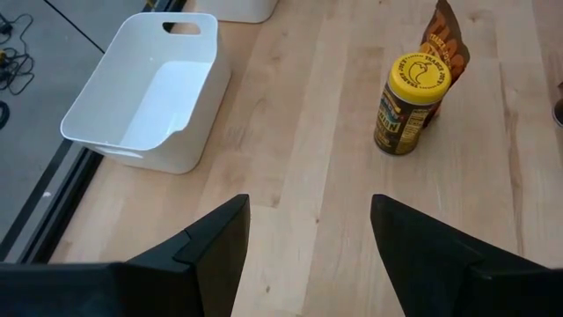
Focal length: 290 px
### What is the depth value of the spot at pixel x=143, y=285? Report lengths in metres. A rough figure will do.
Roughly 0.04 metres.

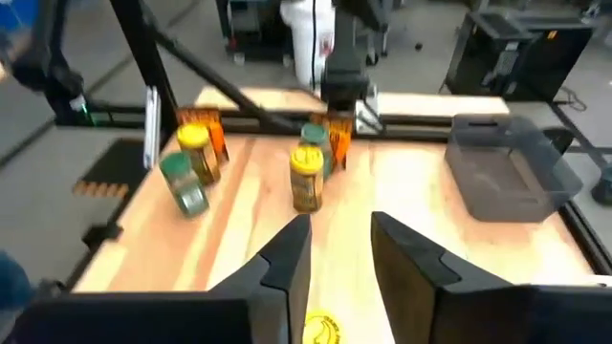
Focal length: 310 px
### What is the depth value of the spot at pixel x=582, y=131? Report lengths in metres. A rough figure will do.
Roughly 2.03 metres.

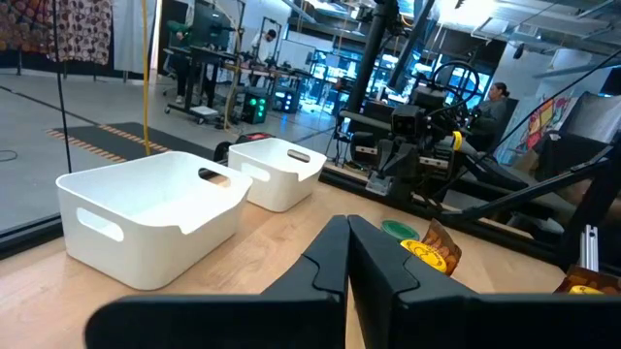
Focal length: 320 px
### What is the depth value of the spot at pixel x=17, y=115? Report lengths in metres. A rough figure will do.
Roughly 2.87 metres.

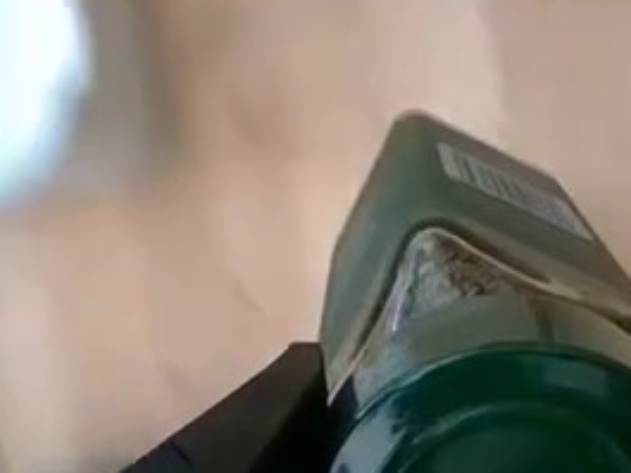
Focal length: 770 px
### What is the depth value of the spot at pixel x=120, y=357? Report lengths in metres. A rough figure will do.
Roughly 0.39 metres.

